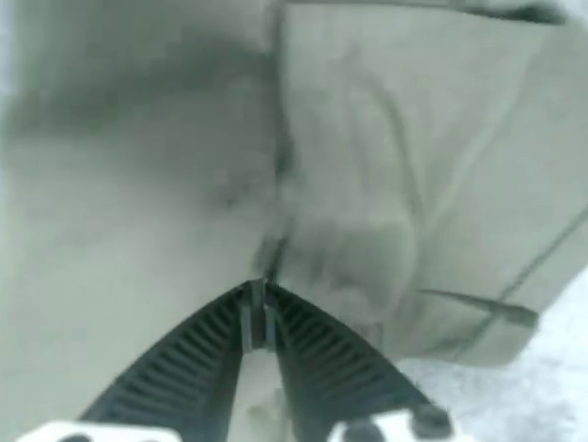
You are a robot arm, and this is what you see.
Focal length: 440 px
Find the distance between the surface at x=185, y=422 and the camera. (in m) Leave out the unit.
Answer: 0.089
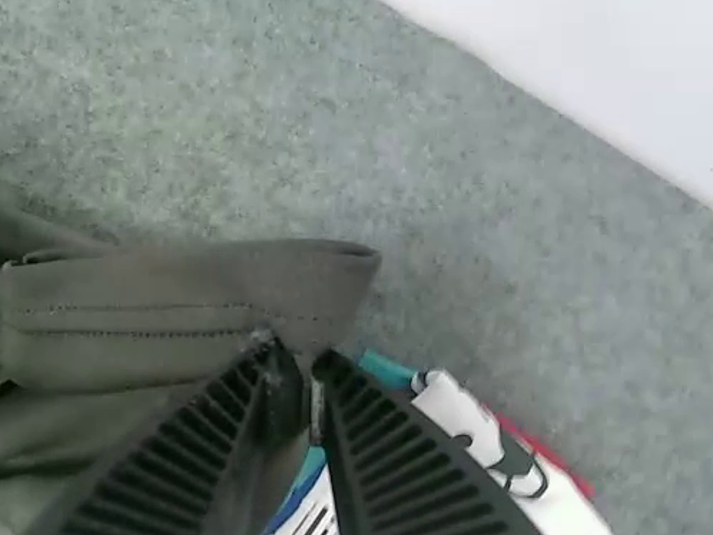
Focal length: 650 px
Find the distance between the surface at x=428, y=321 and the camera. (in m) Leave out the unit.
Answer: 0.404
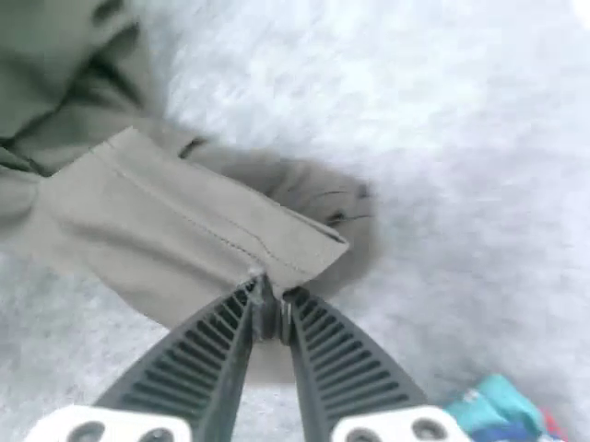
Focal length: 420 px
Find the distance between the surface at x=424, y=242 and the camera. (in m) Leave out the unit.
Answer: 0.304
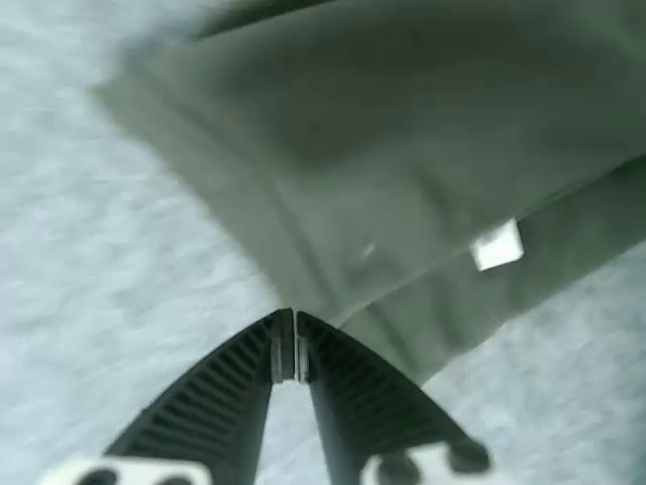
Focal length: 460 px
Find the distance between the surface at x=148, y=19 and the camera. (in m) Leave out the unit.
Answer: 0.156
